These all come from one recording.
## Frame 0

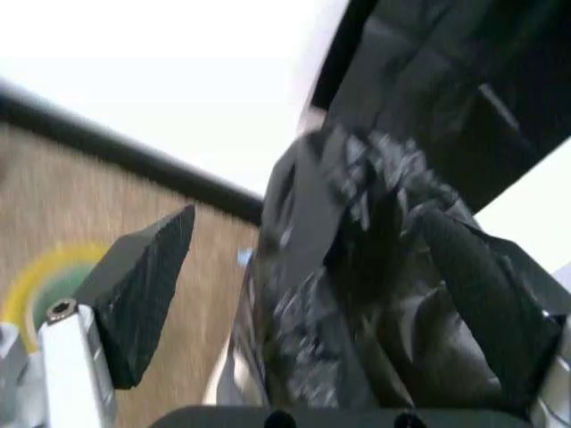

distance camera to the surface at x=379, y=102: 14.6 inches
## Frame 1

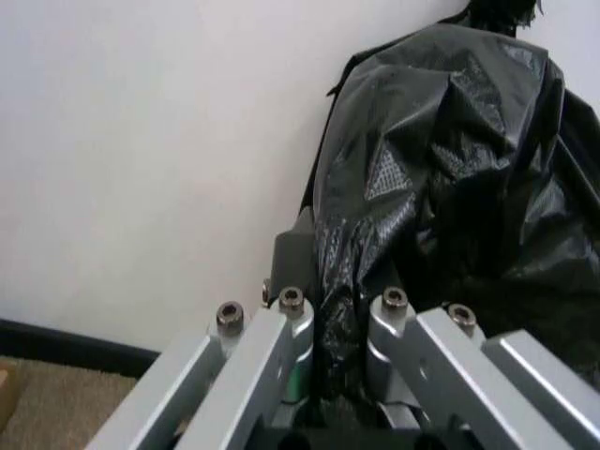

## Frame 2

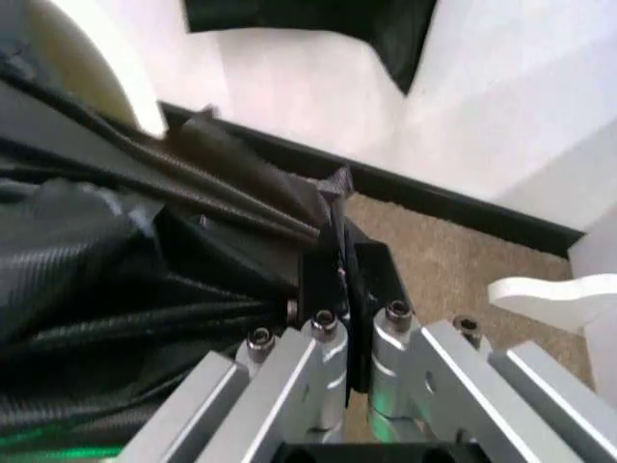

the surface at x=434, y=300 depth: 19.4 inches
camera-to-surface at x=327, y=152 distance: 21.1 inches
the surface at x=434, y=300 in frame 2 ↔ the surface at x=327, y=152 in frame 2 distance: 9.9 inches
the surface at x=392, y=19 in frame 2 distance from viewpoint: 13.5 inches
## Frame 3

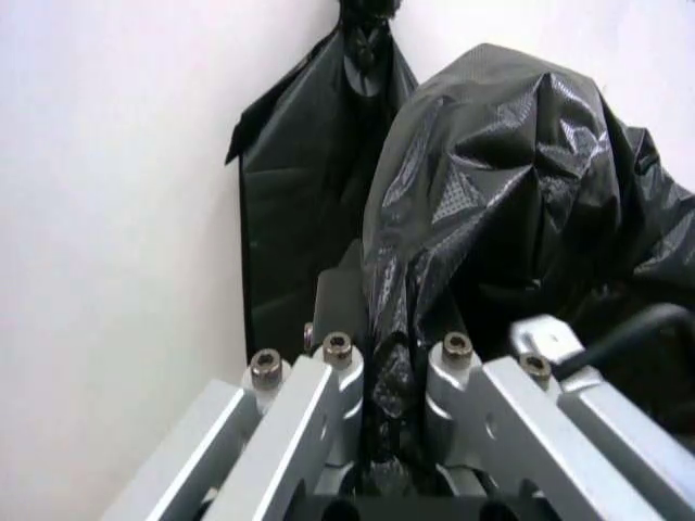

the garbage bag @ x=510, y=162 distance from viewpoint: 4.4 inches
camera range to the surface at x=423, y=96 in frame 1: 4.5 inches
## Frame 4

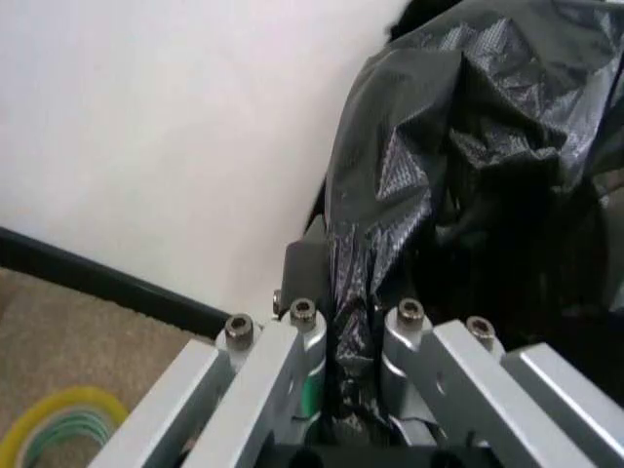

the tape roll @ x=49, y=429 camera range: 13.5 inches
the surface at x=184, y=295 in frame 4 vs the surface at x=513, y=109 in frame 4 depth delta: 15.5 inches
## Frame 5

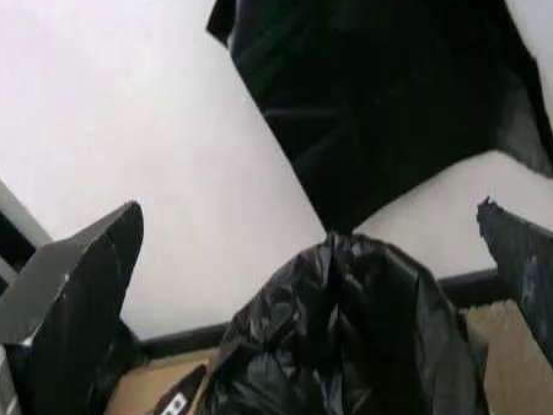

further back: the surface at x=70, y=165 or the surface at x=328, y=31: the surface at x=70, y=165
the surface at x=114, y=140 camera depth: 25.7 inches
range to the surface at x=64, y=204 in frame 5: 30.9 inches
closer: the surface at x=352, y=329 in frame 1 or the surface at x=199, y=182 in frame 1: the surface at x=352, y=329 in frame 1
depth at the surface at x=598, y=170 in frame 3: 4.7 inches
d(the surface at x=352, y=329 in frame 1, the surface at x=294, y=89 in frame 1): 13.0 inches
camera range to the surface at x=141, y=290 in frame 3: 17.3 inches
